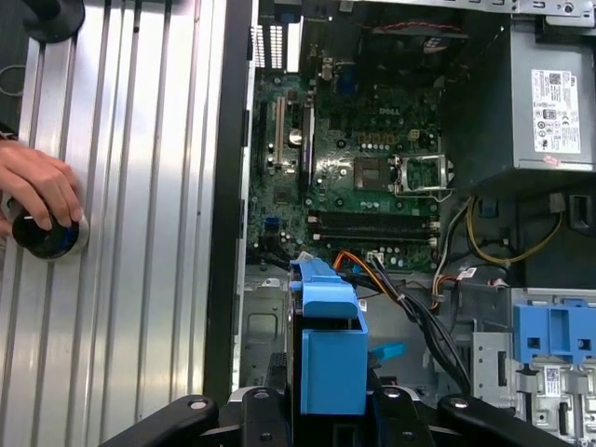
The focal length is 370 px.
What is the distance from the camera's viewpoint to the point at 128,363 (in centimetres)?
44.8

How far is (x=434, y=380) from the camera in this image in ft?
1.49

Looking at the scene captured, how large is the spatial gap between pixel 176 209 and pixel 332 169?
0.670 ft

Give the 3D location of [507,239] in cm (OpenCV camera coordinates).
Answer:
(26.9, 1.5, 46.7)

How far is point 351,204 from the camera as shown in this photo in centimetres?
45.8

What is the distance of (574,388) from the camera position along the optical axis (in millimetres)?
301

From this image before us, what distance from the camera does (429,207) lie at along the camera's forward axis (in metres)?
0.46

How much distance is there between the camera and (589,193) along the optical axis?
0.34 metres

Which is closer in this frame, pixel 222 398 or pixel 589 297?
pixel 222 398

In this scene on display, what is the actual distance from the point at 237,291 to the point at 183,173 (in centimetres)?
23.7

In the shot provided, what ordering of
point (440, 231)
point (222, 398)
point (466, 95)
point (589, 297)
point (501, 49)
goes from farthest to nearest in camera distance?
point (440, 231) → point (466, 95) → point (501, 49) → point (589, 297) → point (222, 398)

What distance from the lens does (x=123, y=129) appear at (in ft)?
1.56

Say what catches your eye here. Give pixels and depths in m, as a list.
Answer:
- round black knob (47, 237): 0.409 m

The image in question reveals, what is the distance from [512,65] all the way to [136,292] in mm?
473

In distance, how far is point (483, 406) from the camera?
108 mm

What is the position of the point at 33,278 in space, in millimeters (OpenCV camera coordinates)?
(-324, 63, 451)

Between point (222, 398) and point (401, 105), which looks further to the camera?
point (401, 105)

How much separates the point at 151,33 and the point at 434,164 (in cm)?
41.1
